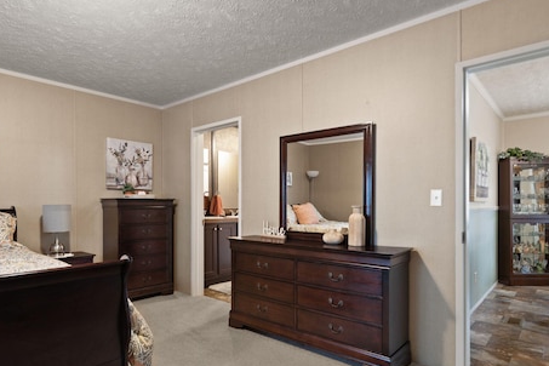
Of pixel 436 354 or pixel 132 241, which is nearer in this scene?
pixel 436 354

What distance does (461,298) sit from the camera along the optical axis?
8.54ft

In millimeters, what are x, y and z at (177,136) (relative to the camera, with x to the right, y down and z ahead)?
(-1311, -617, 4834)

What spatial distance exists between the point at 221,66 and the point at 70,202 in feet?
7.61

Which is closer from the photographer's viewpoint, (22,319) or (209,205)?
(22,319)

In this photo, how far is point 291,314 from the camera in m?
2.95

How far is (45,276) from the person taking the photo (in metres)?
1.56

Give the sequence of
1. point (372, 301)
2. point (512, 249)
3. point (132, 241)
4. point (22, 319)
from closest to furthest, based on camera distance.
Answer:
point (22, 319), point (372, 301), point (132, 241), point (512, 249)

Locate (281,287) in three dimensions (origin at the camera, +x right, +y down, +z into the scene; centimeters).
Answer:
(5, 89, 304)

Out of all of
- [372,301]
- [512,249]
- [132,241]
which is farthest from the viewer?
[512,249]

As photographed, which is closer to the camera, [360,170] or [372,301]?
[372,301]

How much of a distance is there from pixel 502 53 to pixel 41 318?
3.08m

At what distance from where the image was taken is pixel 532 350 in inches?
119

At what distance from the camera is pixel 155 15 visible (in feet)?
8.67

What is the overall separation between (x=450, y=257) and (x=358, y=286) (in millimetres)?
678

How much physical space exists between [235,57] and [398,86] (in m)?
1.48

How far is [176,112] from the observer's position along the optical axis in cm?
487

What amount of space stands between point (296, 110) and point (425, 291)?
6.42ft

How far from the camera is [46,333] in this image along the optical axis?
5.15 feet

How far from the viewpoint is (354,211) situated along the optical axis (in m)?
3.10

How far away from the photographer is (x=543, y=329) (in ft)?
11.7

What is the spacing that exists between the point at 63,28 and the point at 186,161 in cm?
218

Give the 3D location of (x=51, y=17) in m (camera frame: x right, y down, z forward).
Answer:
(-1.62, -1.20, 2.60)
